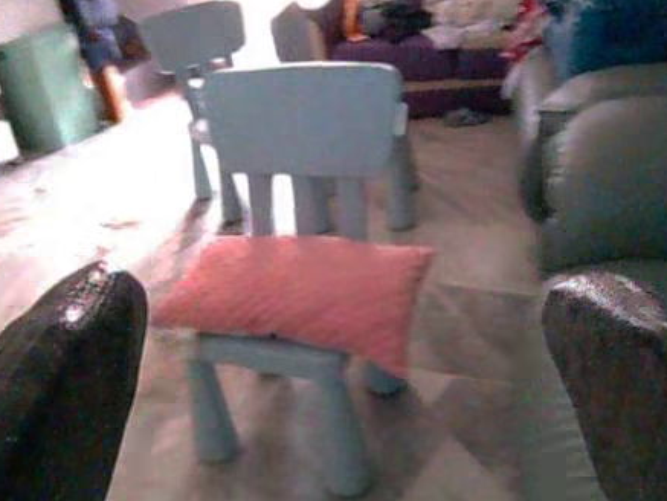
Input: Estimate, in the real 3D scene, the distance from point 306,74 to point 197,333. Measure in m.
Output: 0.437
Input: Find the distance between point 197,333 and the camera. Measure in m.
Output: 0.949
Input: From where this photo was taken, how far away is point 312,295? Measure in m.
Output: 0.905
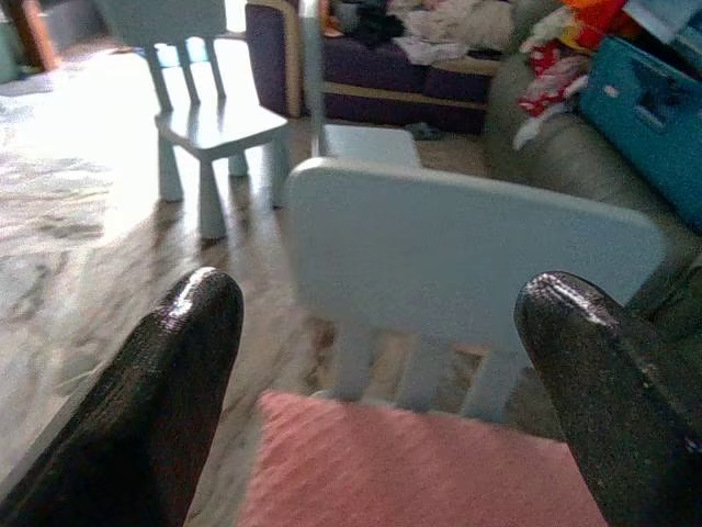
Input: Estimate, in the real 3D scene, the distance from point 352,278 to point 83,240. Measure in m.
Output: 0.999
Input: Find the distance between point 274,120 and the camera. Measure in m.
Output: 1.206
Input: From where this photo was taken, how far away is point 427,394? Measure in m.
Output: 0.541
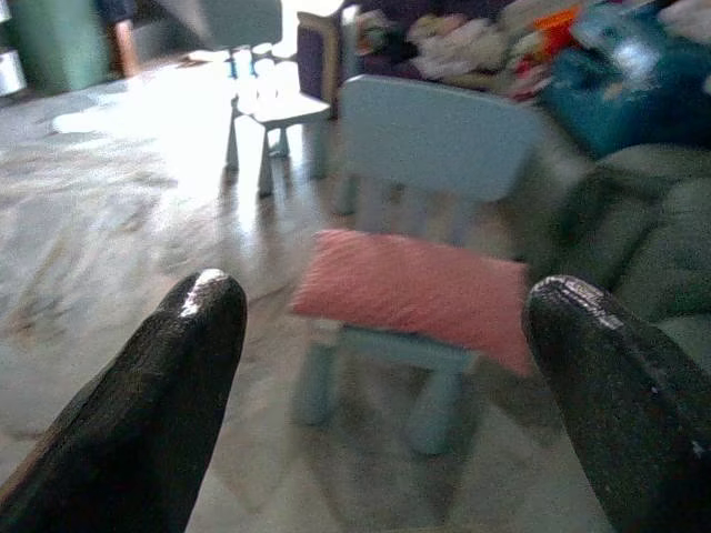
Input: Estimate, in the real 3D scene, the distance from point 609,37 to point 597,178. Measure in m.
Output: 0.450
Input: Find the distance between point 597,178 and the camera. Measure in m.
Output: 0.980
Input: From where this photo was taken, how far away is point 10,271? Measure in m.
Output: 1.168
